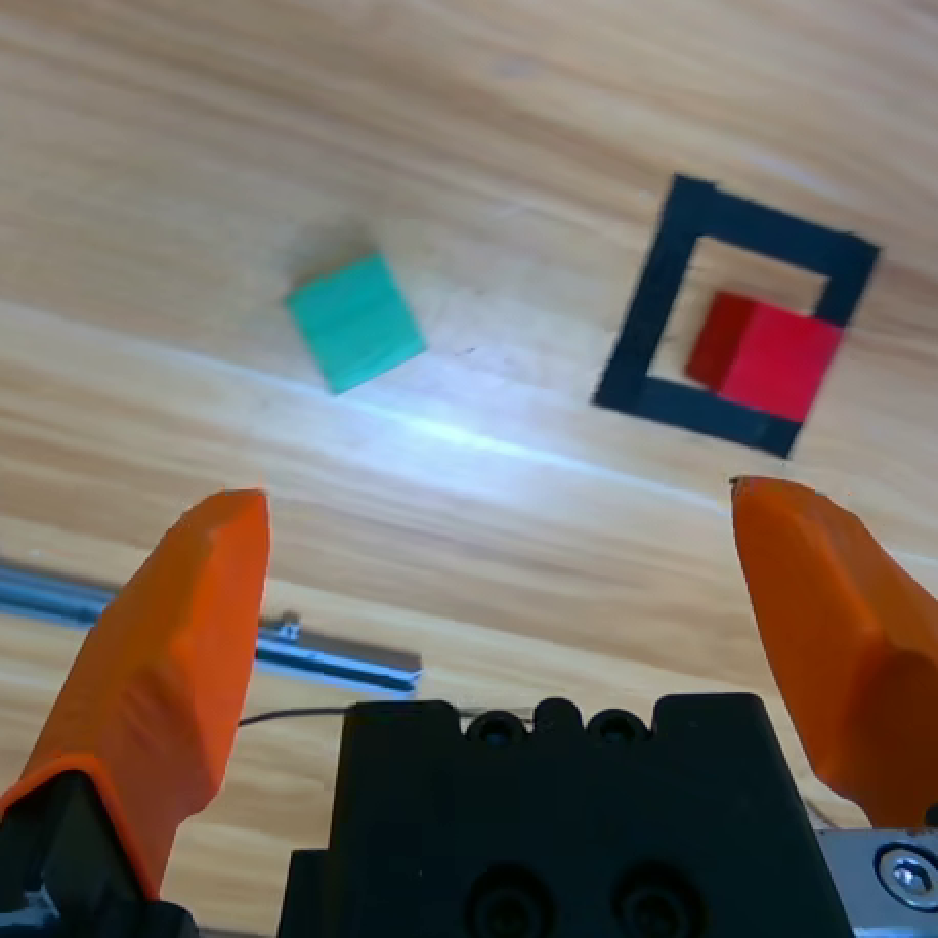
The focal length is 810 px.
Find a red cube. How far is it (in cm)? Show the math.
Pixel: (762, 355)
Opposite edges: (701, 336), (822, 376)
Span in pixels = sqrt((822 - 701)^2 + (376 - 336)^2) = 127 px
Physical span: about 5.1 cm
Depth = focal length * physical span / span in pixels = 810 * 5.1 / 127 = 32.5 cm
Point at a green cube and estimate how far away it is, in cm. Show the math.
Pixel: (357, 324)
Opposite edges: (332, 276), (380, 371)
Span in pixels = sqrt((380 - 332)^2 + (371 - 276)^2) = 106 px
Physical span: about 3.9 cm
Depth = focal length * physical span / span in pixels = 810 * 3.9 / 106 = 29.8 cm
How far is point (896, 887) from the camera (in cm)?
6.9
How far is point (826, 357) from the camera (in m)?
0.322
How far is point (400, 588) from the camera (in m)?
0.378
